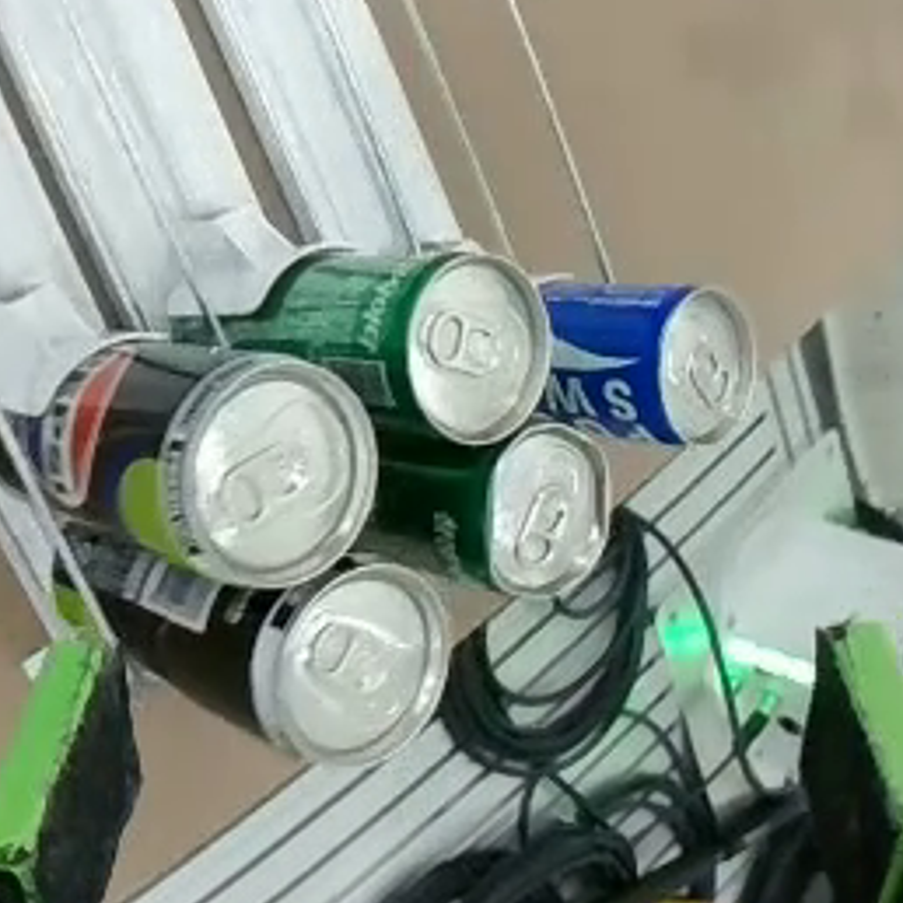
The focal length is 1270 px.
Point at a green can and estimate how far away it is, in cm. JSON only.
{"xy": [509, 516], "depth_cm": 33.7}
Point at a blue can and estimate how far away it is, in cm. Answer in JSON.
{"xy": [649, 358], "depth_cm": 37.7}
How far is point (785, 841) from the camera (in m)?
0.870
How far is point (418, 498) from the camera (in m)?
0.353
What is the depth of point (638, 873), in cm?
76.7
